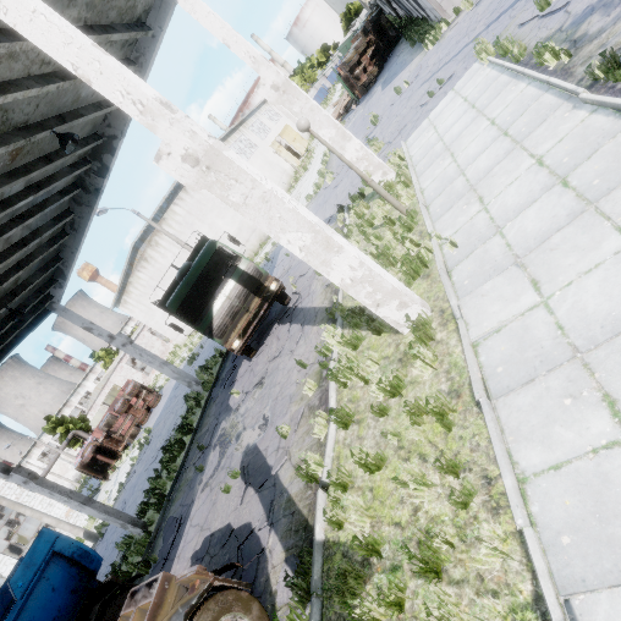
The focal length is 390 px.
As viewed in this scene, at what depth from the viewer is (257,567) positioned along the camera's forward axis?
640 centimetres

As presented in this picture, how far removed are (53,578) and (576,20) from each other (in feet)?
52.0

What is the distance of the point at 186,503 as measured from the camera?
37.5 ft

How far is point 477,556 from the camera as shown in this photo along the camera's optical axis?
11.0ft

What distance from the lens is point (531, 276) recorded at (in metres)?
5.34

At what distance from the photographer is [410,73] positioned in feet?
69.2

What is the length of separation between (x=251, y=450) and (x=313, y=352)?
9.69 feet

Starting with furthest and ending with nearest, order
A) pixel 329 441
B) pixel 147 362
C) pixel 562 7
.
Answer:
pixel 147 362 > pixel 562 7 > pixel 329 441

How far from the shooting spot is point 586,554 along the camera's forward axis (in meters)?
3.03

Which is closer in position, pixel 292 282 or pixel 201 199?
pixel 292 282

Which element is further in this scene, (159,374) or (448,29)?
(159,374)

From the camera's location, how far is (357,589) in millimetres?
4388

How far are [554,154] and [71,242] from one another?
15407 millimetres

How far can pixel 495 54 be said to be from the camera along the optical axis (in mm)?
11689

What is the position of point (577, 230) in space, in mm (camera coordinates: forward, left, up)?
(5174, -3318, 976)

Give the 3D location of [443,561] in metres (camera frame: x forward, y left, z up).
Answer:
(3.83, -1.32, -2.52)

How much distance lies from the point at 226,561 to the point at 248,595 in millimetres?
2462

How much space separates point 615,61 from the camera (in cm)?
644

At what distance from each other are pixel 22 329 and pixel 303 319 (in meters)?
12.3

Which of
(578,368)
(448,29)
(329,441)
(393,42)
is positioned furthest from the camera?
(393,42)

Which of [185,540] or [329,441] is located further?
[185,540]

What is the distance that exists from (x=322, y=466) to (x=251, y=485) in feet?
9.80

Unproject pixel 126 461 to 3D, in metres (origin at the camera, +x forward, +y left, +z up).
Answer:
(27.98, 13.89, -11.41)
